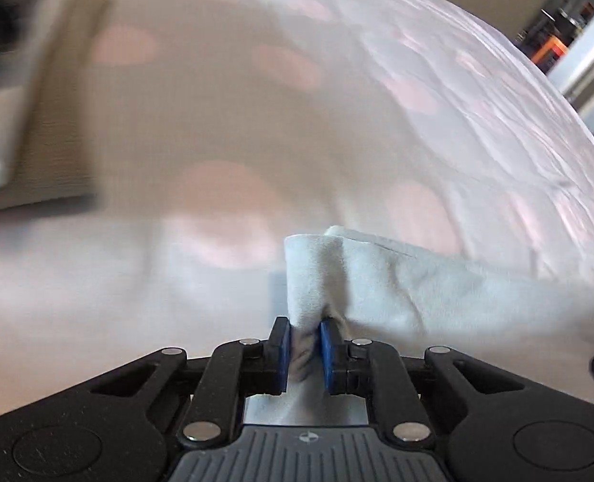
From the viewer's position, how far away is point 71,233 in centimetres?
15.8

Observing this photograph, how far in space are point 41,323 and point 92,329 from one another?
27mm

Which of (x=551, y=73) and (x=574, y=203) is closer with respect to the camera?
(x=574, y=203)

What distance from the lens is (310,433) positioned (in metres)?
0.06

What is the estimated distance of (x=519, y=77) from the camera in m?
0.65

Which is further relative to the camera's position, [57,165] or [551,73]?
[551,73]

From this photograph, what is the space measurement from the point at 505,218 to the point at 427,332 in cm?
19.7

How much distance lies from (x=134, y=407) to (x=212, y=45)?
30.3 cm

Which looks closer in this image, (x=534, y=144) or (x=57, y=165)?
(x=57, y=165)

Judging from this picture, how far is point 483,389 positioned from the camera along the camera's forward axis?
76 millimetres

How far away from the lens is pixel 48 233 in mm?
153

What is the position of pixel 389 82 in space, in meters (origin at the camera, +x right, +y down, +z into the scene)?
(0.100, -0.174, 0.356)

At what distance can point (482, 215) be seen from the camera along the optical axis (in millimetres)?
290

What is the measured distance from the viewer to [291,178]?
0.749 feet

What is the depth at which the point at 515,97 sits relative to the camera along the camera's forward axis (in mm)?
535

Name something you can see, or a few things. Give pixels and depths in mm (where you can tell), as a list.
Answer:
- doorway (593, 19)
- pale blue-white garment (440, 292): 188 mm

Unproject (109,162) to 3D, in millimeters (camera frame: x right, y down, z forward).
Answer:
(-110, -46, 185)

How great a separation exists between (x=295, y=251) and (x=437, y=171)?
0.632 feet
